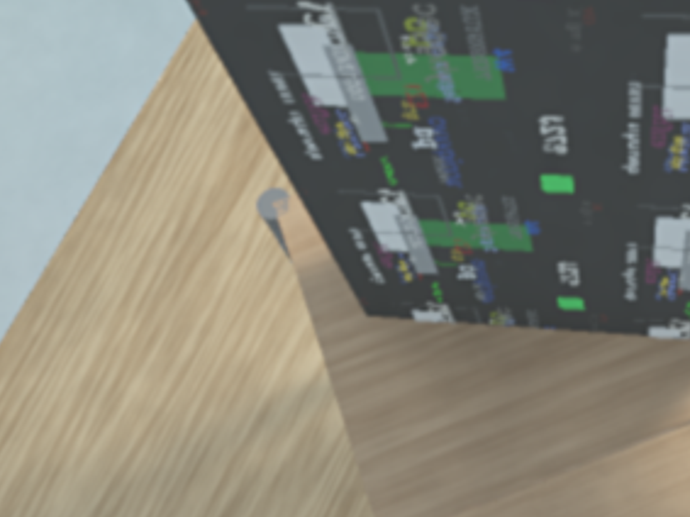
Relative to the camera, is the box near (522, 54) nearer than pixel (569, 479)? True or false?
True.

Relative to the camera, is pixel (384, 196) nearer than pixel (657, 74)? True or false?
False.

Relative to the camera, is pixel (625, 471) nearer than pixel (332, 157)? True or false?
False.

Relative to the camera, is pixel (683, 281) nearer than pixel (442, 98)? True or false?
False.

Between pixel (625, 471) and the box near (522, 54), what's the distance? Tell me briefly.
The distance is about 520 mm.

